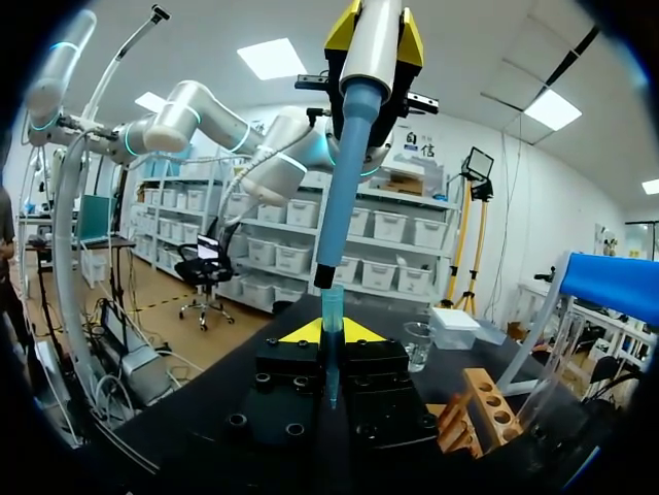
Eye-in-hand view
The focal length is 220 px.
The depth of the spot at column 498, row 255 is 1.98m.
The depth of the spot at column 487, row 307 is 2.01m.
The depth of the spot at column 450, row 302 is 1.56m.
